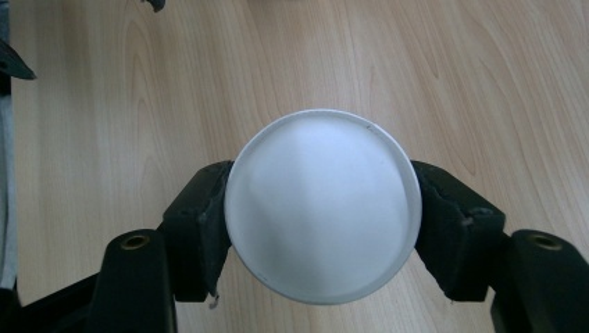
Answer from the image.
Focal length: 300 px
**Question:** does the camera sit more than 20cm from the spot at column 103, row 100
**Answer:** Yes.

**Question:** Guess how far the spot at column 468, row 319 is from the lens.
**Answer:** Close to 24cm.

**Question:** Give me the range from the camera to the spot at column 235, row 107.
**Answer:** Around 29cm.

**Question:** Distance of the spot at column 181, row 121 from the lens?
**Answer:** About 28cm.

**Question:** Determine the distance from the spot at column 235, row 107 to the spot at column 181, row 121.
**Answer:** Straight line: 5cm.

